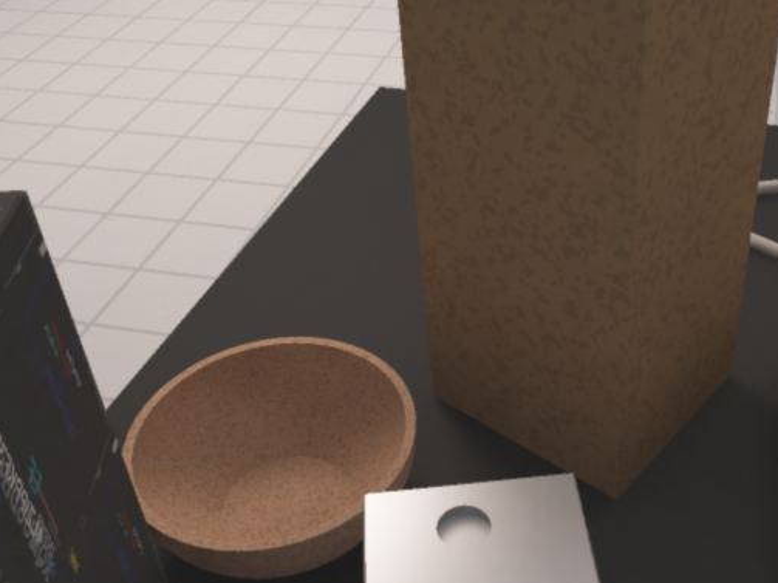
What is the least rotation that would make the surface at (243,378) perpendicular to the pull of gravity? approx. 74°
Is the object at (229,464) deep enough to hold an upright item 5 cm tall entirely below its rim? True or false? false
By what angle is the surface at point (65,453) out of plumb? approx. 0°
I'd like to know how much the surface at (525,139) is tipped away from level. approx. 90°
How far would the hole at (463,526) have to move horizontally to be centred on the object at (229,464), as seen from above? approx. 8 cm
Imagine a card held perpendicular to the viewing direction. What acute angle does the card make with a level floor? approx. 53°
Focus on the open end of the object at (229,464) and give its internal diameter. approx. 9 cm
